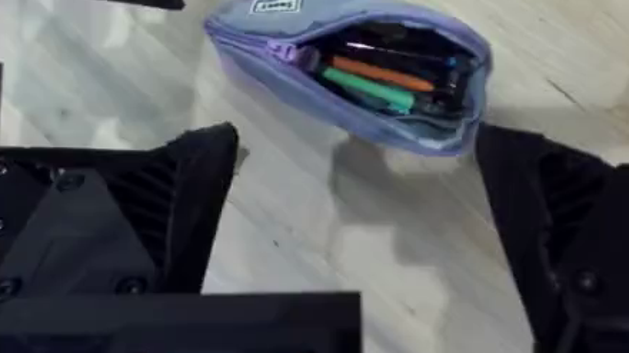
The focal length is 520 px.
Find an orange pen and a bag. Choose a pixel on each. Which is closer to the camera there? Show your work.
Orange pen: at (345, 65), depth ≈ 39.4 cm
Bag: at (298, 36), depth ≈ 34.9 cm
Depths: 34.9 < 39.4
Closer: bag
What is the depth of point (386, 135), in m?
0.34
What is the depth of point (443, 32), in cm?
32.3
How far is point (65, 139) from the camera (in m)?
0.48
